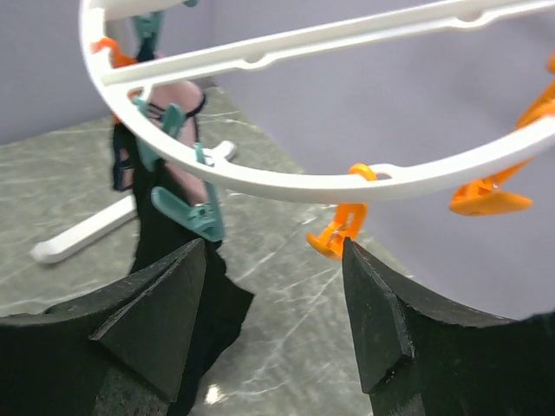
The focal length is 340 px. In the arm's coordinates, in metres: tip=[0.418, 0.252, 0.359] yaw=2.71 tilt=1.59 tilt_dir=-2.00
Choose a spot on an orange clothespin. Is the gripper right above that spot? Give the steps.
Orange clothespin: pixel (345, 225)
Going straight down, the gripper lands at: (241, 408)
Offset right in the picture ≈ 0.036 m
Offset up in the picture ≈ 0.021 m
Picture right, in the arm's axes = (cos(yaw), sin(yaw)) = (cos(2.71), sin(2.71)) = (-0.908, 0.418)
Picture up, in the arm's axes = (-sin(yaw), cos(yaw)) = (-0.418, -0.908)
Move = offset right × picture right + offset up × picture up = 0.036 × (-0.908, 0.418) + 0.021 × (-0.418, -0.908) = (-0.041, -0.004) m
New position = tip + move = (0.418, 0.252) + (-0.041, -0.004) = (0.377, 0.248) m
Distance to move = √((-0.041)² + (-0.004)²) = 0.041 m
Lined up (within 0.02 m)? 0.041 ≥ 0.02, so no
